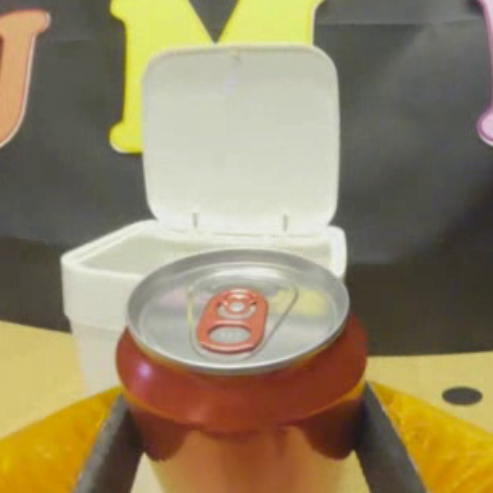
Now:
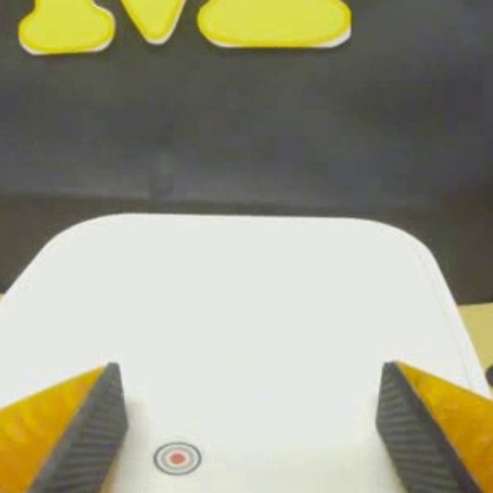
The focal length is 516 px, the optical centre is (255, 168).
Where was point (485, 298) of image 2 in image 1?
[451, 349]
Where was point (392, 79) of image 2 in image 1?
[358, 171]
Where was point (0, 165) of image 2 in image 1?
[83, 227]
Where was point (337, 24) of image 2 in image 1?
hidden
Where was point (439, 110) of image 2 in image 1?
[391, 192]
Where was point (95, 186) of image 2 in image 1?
hidden
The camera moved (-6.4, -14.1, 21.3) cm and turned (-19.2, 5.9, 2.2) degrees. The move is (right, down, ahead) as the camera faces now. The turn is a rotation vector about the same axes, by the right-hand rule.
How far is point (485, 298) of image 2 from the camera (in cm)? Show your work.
Match in image 1: (451, 349)
Lens distortion: too large to triangulate
Estimated depth ≈ 60.3 cm
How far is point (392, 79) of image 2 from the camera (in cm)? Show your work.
Match in image 1: (358, 171)
Lens distortion: too large to triangulate
Estimated depth ≈ 47.9 cm
